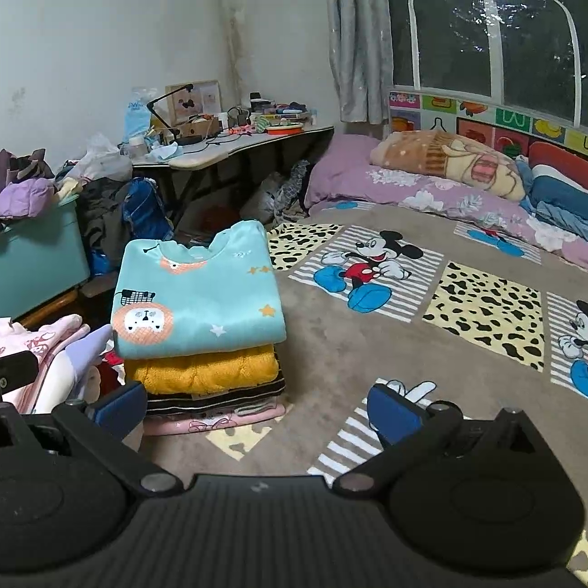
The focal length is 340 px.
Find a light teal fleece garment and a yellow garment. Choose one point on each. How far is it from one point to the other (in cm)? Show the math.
Light teal fleece garment: at (179, 301), depth ≈ 38.3 cm
Yellow garment: at (205, 372), depth ≈ 38.8 cm
Difference across the image ≈ 8.8 cm
Depth difference = 38.8 - 38.3 = 0.5 cm
Total distance = sqrt(difference across the image^2 + depth difference^2) = sqrt(8.8^2 + 0.5^2) = 8.8 cm
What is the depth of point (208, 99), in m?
1.624
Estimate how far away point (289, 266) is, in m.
0.816
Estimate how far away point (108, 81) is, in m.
1.215
